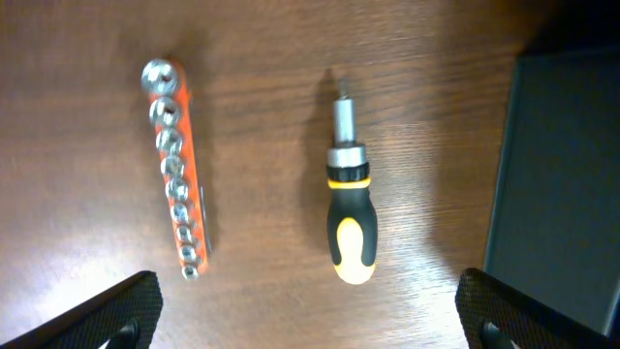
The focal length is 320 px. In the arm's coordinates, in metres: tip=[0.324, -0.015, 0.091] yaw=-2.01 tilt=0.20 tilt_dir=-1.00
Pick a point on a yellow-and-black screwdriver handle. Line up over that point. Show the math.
Yellow-and-black screwdriver handle: at (352, 216)
Where the gripper would land: (291, 182)
Offset right in the picture ~ 0.031 m
Offset up in the picture ~ -0.012 m
Picture right, in the arm's axes = (cos(yaw), sin(yaw)) = (cos(-2.01), sin(-2.01)) = (-0.425, -0.905)
Picture up, in the arm's axes = (-sin(yaw), cos(yaw)) = (0.905, -0.425)
Move = offset right * picture right + offset up * picture up = 0.031 * (-0.425, -0.905) + (-0.012) * (0.905, -0.425) = (-0.024, -0.023) m
Goal = tip + move = (0.324, -0.015) + (-0.024, -0.023) = (0.300, -0.038) m
Distance to move = sqrt((-0.024)**2 + (-0.023)**2) = 0.033 m
Lined up before the move (within 0.02 m)? 0.033 >= 0.02, so no
